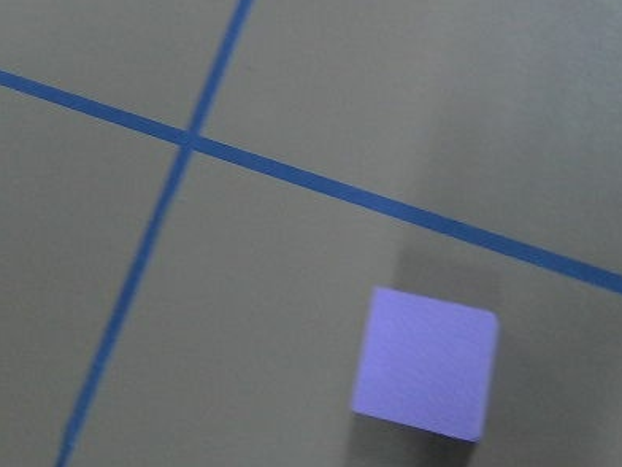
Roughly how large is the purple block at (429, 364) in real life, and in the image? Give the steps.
Physical size ≈ 6.2 cm
Edges: (362, 349), (489, 378)
Apparent size = √((489 − 362)² + (378 − 349)²) = 130 px
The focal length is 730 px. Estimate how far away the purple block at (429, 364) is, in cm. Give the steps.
Depth = focal length × physical size / apparent size = 730 × 6.2 / 130 = 34.8 cm
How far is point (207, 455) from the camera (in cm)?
41.7
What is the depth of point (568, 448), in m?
0.385
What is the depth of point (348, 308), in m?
0.421
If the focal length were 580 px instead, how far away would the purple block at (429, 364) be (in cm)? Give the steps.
Depth = focal length × physical size / apparent size = 580 × 6.2 / 130 = 27.7 cm
